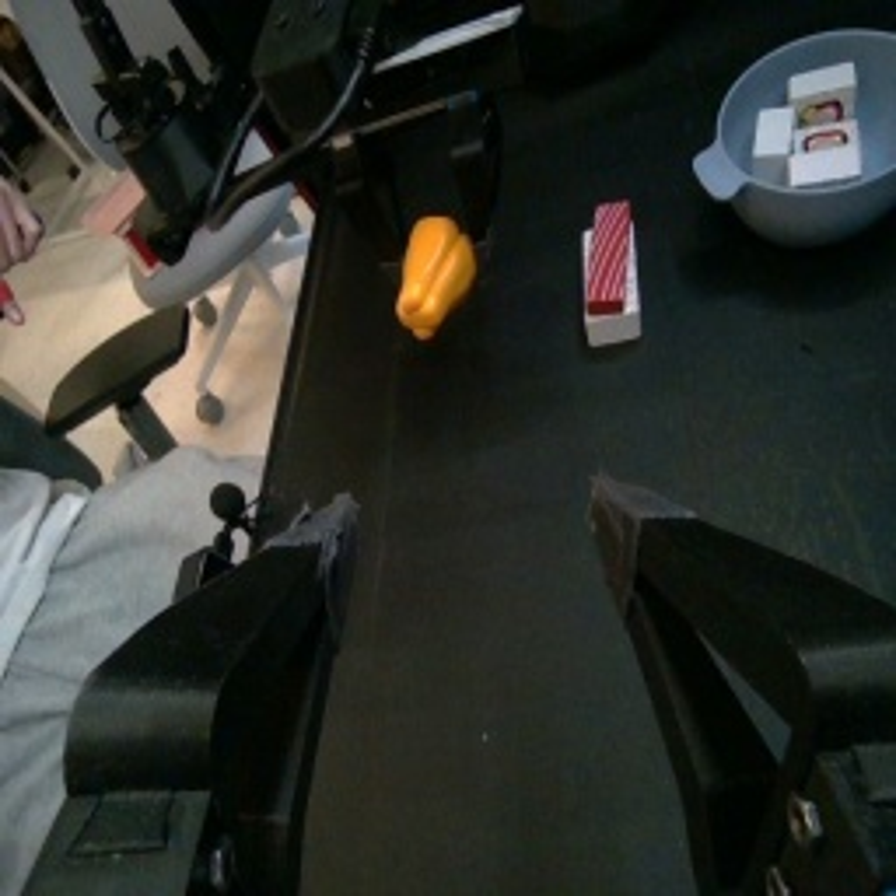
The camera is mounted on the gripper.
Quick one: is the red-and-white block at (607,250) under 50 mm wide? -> Yes
